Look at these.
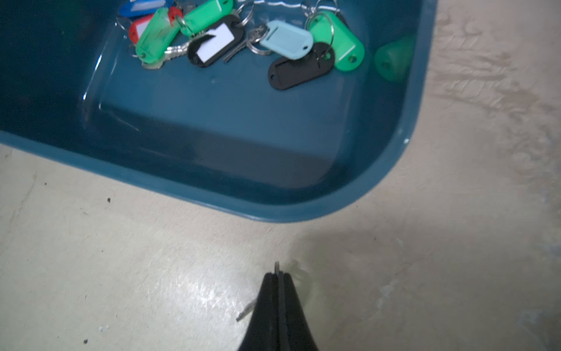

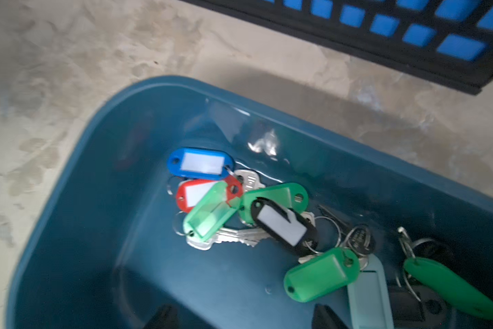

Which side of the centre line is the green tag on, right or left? right
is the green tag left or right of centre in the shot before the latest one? left
